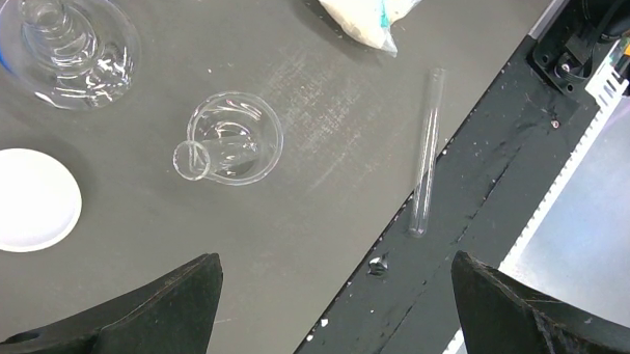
Which edge of the test tube, right or left as the camera sees it, should a person grab to hold it at the end farthest from the gripper?
Answer:
right
If an object at the centre and the test tube were listed from right to left, would the test tube be listed before or after the centre object?
Answer:
before
